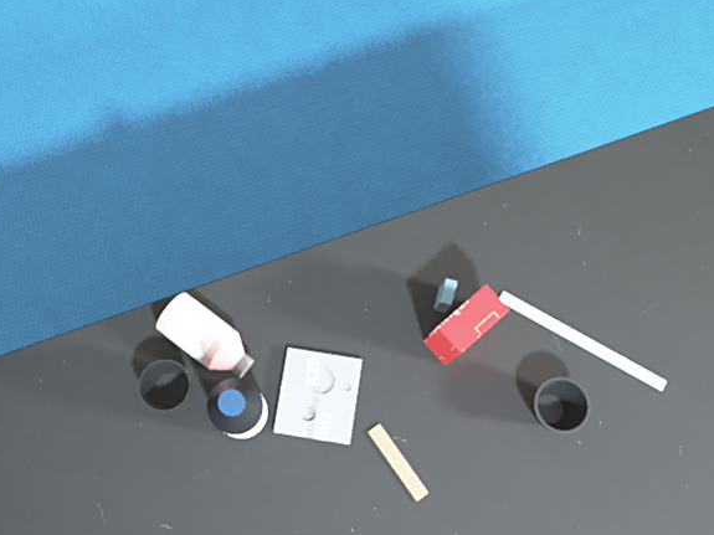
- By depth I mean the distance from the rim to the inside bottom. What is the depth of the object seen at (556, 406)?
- 5.6 centimeters
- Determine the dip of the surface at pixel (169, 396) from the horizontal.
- 0 deg
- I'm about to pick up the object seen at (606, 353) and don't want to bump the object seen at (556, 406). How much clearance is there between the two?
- 7.3 centimeters
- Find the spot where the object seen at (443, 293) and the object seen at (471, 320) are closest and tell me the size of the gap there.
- 1.1 centimeters
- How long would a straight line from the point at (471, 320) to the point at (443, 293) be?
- 8.0 centimeters
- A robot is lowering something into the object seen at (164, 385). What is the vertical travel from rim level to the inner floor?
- 5.3 centimeters
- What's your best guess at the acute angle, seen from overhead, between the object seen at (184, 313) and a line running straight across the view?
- 36 deg
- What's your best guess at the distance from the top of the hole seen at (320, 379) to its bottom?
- 0.4 centimeters
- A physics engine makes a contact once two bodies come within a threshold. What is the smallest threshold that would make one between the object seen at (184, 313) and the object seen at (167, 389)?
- 2.0 centimeters
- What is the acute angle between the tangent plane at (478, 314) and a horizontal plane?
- 0 deg
